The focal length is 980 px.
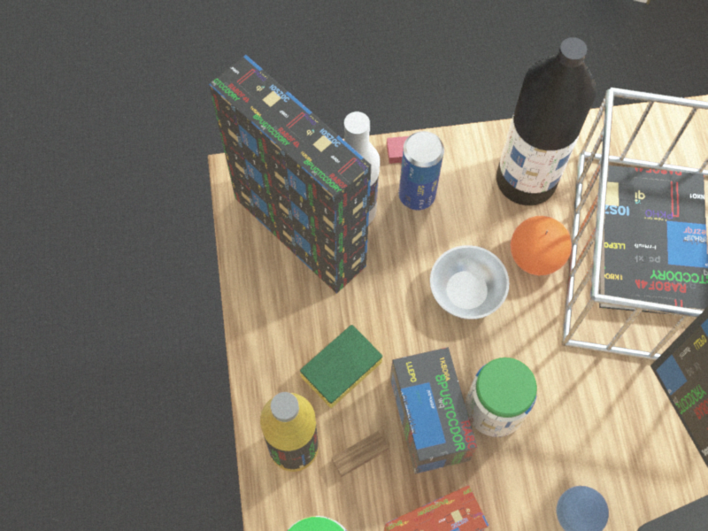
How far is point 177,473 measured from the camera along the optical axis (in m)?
1.96

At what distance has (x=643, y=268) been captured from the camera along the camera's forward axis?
4.288 feet

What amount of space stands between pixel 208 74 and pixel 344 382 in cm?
129.1

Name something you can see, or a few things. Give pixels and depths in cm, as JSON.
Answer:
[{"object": "book", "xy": [655, 238], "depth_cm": 132.5}, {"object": "ball", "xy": [582, 510], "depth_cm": 115.1}]

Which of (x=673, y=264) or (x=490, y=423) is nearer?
(x=490, y=423)

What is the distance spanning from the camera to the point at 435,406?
1181 millimetres

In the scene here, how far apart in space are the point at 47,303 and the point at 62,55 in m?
0.64

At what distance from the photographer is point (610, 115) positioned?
123.2 centimetres

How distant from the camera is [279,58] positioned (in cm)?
235.3

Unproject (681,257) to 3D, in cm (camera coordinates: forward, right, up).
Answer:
(131.4, 44.1, 1.1)

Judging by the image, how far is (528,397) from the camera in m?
1.16

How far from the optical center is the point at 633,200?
1.35 metres

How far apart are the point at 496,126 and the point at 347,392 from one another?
1.506 feet

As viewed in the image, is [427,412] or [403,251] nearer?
[427,412]

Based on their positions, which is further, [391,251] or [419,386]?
[391,251]

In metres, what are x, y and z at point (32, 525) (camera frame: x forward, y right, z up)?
(1.920, -0.633, -0.511)

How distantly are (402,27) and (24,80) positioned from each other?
916 mm

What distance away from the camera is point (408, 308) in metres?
1.31
